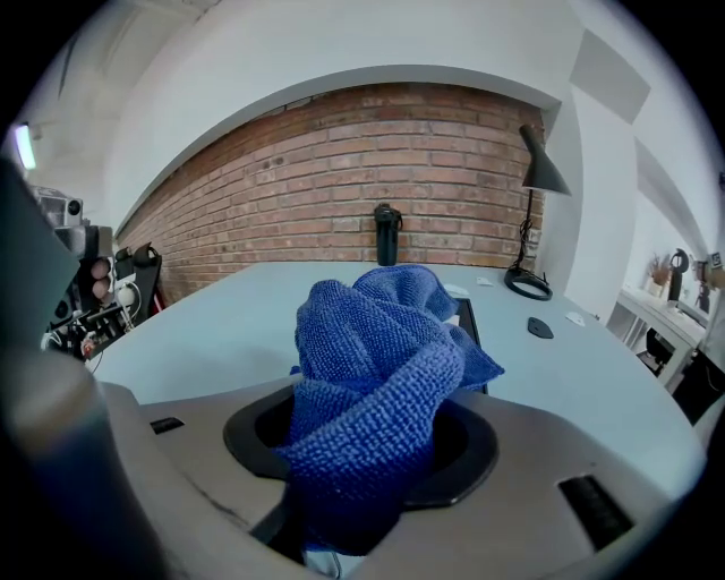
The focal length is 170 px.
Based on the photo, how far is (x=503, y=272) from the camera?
521 mm

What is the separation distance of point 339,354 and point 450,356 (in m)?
0.050

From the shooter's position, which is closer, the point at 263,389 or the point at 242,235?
the point at 263,389

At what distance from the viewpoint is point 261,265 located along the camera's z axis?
0.727 meters

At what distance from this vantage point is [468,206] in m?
0.516

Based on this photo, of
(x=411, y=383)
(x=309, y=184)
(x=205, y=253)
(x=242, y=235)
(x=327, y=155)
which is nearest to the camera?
(x=411, y=383)

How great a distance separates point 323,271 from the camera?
0.593 m

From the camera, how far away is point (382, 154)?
1.672 feet

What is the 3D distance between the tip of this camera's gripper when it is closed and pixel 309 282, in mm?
433

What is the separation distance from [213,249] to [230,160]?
0.530m

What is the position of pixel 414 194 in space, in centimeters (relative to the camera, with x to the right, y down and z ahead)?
(18.3, -33.1, 54.3)

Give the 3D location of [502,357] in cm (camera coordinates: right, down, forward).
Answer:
(20.9, 10.3, 20.2)

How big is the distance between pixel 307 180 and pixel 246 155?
379mm

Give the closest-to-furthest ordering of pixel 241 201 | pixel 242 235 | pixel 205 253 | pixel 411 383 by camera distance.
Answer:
pixel 411 383 → pixel 241 201 → pixel 242 235 → pixel 205 253

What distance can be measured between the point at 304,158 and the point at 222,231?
623 mm

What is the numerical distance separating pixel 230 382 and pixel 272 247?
0.690m

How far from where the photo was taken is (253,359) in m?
0.229

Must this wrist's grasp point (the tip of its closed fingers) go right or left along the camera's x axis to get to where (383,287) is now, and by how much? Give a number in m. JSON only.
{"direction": "right", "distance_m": 0.020}

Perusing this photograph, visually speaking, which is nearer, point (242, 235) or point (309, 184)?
point (309, 184)

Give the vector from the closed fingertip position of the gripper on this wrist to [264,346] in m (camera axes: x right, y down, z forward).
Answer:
(-0.157, 0.045, 0.152)

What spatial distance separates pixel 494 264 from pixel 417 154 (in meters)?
0.500

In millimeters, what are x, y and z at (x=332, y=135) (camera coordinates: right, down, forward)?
(-110, -574, 509)

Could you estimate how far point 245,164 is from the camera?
609 mm

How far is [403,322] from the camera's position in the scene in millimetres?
84

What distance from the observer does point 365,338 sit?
0.078 metres

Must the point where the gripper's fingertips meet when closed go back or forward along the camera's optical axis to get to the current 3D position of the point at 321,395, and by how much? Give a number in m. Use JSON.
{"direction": "back", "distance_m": 0.042}
